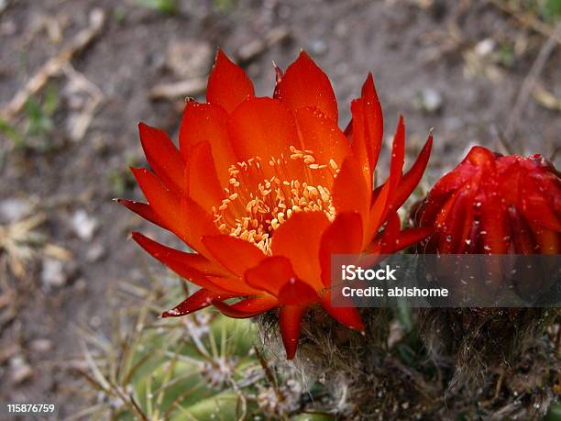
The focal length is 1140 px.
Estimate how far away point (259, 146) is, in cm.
26.6
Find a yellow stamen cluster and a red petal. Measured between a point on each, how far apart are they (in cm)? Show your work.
Yellow stamen cluster: at (271, 197), depth ≈ 27.7 cm
Red petal: at (369, 122), depth ≈ 24.4 cm
Gap in the image plane ≈ 2.6 cm
Depth gap = 27.7 - 24.4 = 3.3 cm
Total distance = sqrt(gap in the image plane^2 + depth gap^2) = sqrt(2.6^2 + 3.3^2) = 4.2 cm
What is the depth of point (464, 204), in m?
0.238
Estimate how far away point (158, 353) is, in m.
0.319
